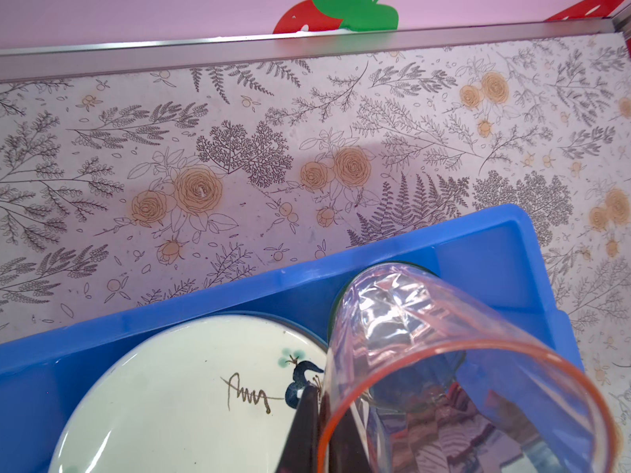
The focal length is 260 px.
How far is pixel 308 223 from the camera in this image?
10.07 inches

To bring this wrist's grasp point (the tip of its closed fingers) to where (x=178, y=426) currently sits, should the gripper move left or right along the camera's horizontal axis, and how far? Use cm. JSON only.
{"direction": "left", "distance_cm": 9.6}

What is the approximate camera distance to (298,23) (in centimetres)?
29.1

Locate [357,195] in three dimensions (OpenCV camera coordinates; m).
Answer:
(0.042, -0.038, 0.269)

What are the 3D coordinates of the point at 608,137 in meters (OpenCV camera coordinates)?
(0.397, -0.125, 0.350)

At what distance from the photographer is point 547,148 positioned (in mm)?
326

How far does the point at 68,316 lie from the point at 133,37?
0.239 meters

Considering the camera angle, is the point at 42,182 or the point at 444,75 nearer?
the point at 42,182

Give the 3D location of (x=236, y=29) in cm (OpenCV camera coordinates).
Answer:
(-8.0, -19.6, 28.1)

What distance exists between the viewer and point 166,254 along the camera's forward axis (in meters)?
0.230

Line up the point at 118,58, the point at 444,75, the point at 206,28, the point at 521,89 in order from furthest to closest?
the point at 521,89, the point at 444,75, the point at 206,28, the point at 118,58

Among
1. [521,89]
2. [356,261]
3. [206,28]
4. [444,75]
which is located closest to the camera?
[356,261]

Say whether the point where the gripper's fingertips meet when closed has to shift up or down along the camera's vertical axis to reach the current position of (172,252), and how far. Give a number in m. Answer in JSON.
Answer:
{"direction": "up", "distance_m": 0.042}

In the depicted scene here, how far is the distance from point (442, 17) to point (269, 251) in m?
0.342

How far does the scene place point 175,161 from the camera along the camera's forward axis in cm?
24.2

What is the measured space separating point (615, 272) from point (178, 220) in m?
0.508

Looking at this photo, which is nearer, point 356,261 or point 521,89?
point 356,261

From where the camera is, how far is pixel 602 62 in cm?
36.8

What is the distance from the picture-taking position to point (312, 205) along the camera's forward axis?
0.259 metres

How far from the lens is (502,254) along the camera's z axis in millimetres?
198

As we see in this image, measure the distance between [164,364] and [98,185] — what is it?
0.501 feet

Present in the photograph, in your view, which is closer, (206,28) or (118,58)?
(118,58)

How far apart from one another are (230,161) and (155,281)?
4.59 inches

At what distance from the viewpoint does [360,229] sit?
26.4cm

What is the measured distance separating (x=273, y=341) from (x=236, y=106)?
0.669 feet

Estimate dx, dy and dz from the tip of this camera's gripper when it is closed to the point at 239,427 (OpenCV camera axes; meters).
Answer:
(-0.057, 0.073, 0.095)

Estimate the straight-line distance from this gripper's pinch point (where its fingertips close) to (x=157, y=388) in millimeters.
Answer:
143
